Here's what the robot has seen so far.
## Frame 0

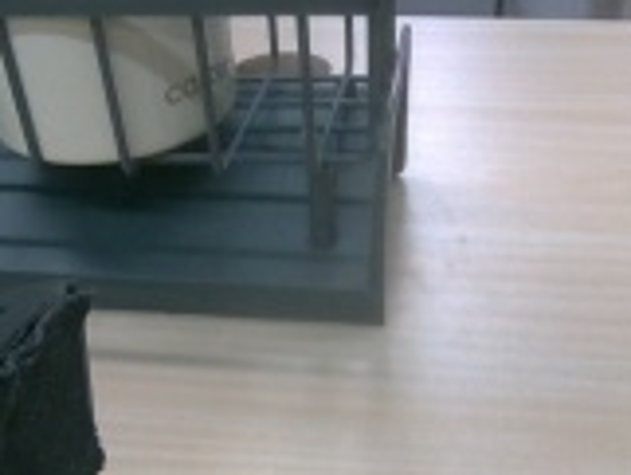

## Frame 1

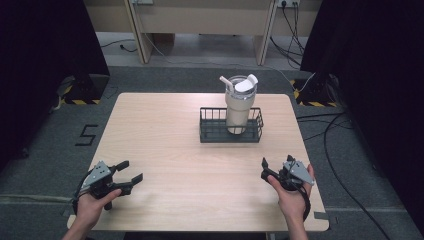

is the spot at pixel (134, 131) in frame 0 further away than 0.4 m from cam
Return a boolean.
false
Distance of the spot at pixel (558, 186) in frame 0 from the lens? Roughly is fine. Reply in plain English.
0.32 m from the camera.
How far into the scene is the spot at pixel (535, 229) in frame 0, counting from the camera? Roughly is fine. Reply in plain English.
It's about 0.30 m away.
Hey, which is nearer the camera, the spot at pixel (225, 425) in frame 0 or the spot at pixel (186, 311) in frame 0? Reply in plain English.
Closer: the spot at pixel (225, 425) in frame 0
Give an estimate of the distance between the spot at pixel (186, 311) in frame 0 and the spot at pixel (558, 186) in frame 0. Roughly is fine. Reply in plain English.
Just about 0.15 m.
